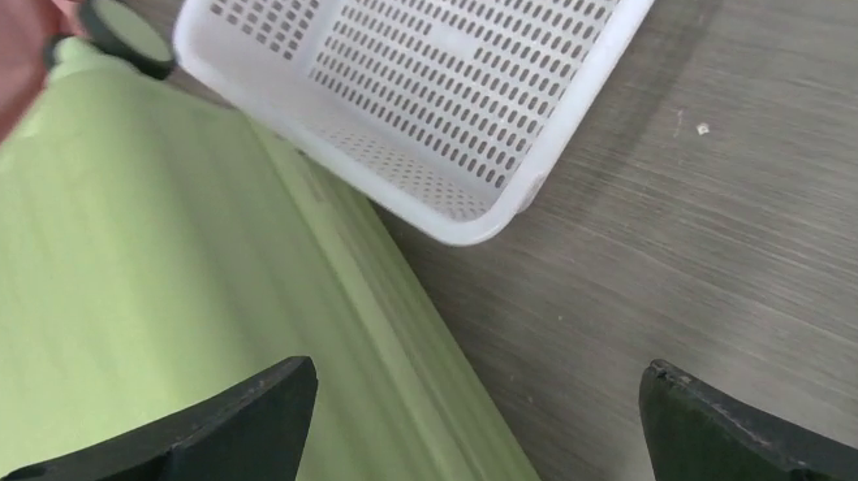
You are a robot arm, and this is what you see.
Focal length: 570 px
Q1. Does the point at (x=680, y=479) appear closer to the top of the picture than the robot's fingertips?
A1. No.

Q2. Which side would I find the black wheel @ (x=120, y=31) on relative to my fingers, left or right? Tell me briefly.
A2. From what I can see, left.

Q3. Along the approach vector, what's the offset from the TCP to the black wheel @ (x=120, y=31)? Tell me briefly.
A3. Roughly 9.5 inches.

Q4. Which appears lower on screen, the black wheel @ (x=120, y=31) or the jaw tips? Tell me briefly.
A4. In the picture, the jaw tips appear lower than the black wheel @ (x=120, y=31).

